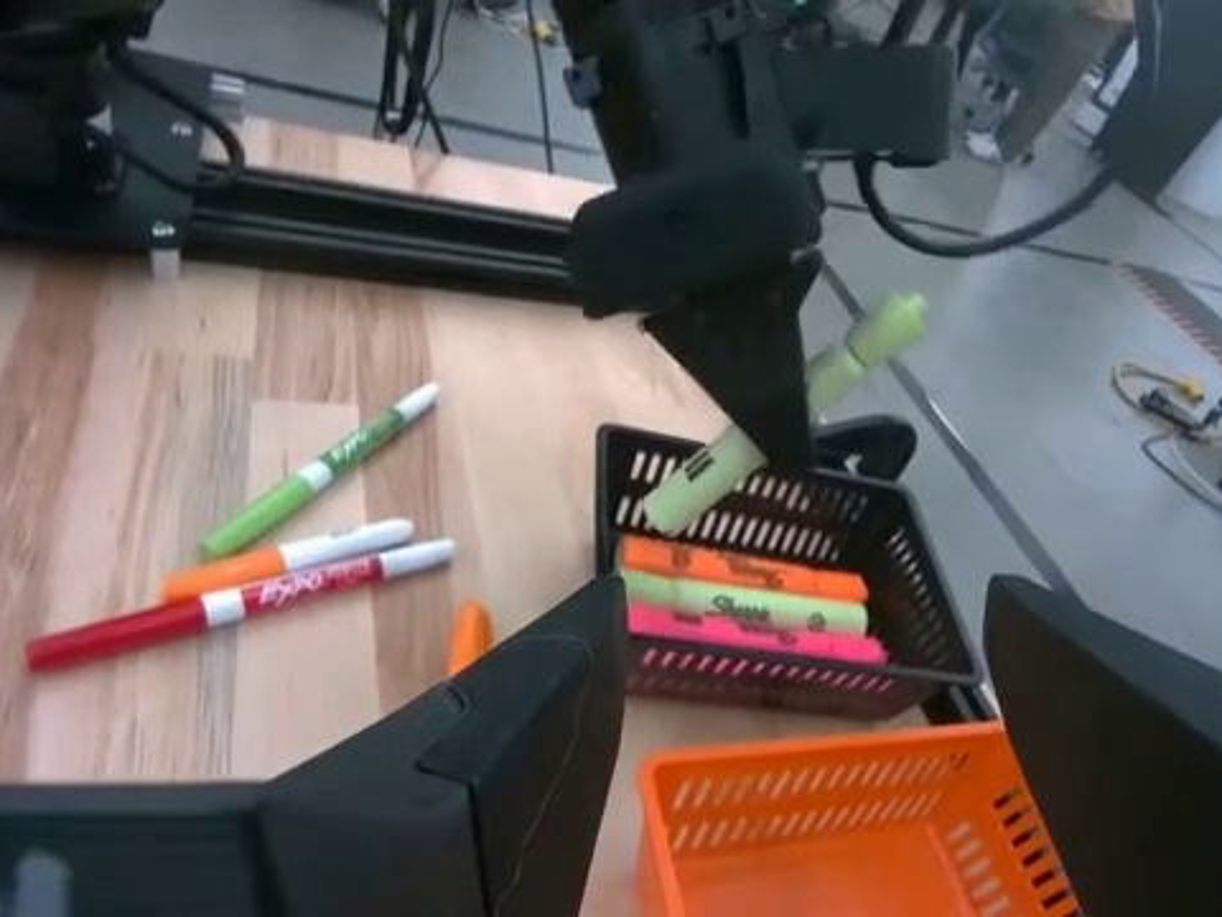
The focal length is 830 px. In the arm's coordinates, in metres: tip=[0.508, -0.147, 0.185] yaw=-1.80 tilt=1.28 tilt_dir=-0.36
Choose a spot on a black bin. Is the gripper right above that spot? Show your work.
Black bin: pixel (902, 574)
Spot straight below the gripper: below the picture
Offset right in the picture: about 0.141 m
Offset up in the picture: about 0.190 m
Picture right, in the arm's axes = (cos(yaw), sin(yaw)) = (cos(-1.80), sin(-1.80)) = (-0.227, -0.974)
Picture up, in the arm's axes = (-sin(yaw), cos(yaw)) = (0.974, -0.227)
Move = offset right * picture right + offset up * picture up = 0.141 * (-0.227, -0.974) + 0.190 * (0.974, -0.227) = (0.153, -0.180) m
Target = tip + move = (0.508, -0.147) + (0.153, -0.180) = (0.661, -0.327) m
Length of the move = sqrt(0.153^2 + (-0.180)^2) = 0.236 m
Lined up (within 0.02 m)? 0.236 >= 0.02, so no
